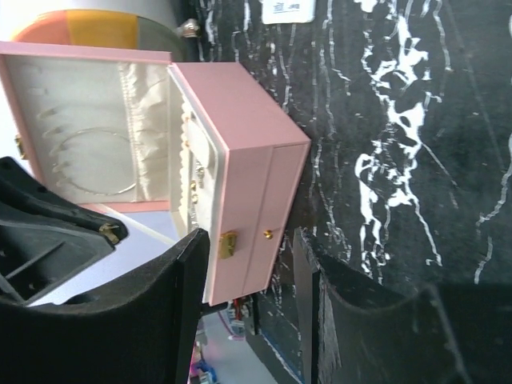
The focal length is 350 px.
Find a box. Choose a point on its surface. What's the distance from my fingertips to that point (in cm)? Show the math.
Where the fingertips would meet: at (248, 236), depth ≈ 14.9 cm
Box: at (154, 134), depth ≈ 44.2 cm
Forward = object depth - fingertip depth = 44.2 - 14.9 = 29.3 cm
Right of the fingertips ≈ -13.5 cm
Down from the fingertips ≈ -9.6 cm
Distance = √(forward² + right² + down²) = √(29.3² + (-13.5)² + (-9.6)²) = 33.7 cm
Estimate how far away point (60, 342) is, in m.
0.047
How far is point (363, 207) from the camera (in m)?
0.260
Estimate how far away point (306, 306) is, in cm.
10.2
